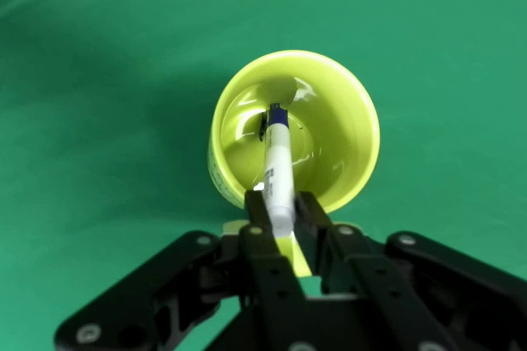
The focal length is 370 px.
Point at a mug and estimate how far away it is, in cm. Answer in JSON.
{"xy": [371, 131], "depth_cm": 18.6}
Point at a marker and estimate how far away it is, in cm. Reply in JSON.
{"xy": [277, 156], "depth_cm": 19.6}
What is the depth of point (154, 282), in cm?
9.9
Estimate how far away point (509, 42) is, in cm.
30.0
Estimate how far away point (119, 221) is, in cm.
26.8
